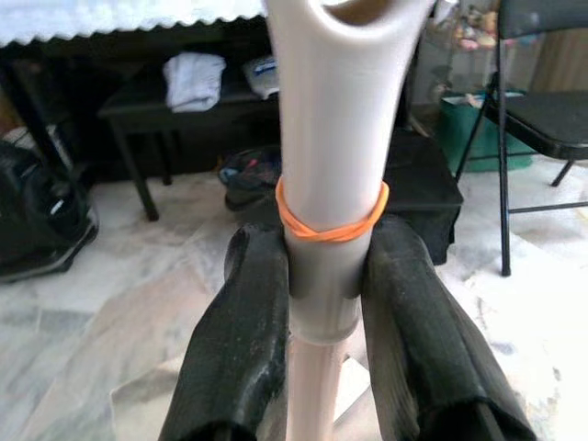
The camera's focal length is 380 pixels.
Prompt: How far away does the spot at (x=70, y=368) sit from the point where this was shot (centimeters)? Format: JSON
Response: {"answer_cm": 92.8}

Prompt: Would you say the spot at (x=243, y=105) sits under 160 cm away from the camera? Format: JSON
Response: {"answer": true}

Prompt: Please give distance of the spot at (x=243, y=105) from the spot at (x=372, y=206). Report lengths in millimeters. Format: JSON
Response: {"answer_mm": 1090}

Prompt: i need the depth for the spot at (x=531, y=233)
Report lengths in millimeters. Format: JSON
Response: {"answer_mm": 1205}

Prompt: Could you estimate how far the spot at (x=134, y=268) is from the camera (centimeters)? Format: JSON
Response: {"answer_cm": 119.6}

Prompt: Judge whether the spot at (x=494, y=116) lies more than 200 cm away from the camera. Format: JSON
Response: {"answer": false}

